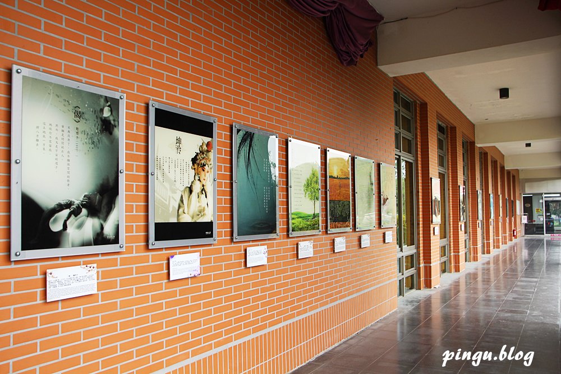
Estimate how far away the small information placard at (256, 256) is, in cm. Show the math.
Edges: (256, 246), (256, 266)
Physical span ~ 16.3 cm
Apparent span = 266 - 246 = 20 px
Focal length ~ 460 px
Depth = focal length * physical span / apparent span = 460 * 16.3 / 20 = 374.9 cm
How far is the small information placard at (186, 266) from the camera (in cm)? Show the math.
Edges: (168, 266), (200, 266)
Physical span ~ 20.6 cm
Apparent span = 200 - 168 = 32 px
Depth = focal length * physical span / apparent span = 460 * 20.6 / 32 = 296.1 cm
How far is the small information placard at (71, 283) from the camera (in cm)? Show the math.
Edges: (45, 286), (97, 279)
Physical span ~ 25.8 cm
Apparent span = sqrt((97 - 45)**2 + (286 - 279)**2) = 52 px
Depth = focal length * physical span / apparent span = 460 * 25.8 / 52 = 228.2 cm
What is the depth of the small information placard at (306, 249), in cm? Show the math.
Edges: (305, 240), (305, 258)
Physical span ~ 16.7 cm
Apparent span = 258 - 240 = 18 px
Depth = focal length * physical span / apparent span = 460 * 16.7 / 18 = 426.8 cm
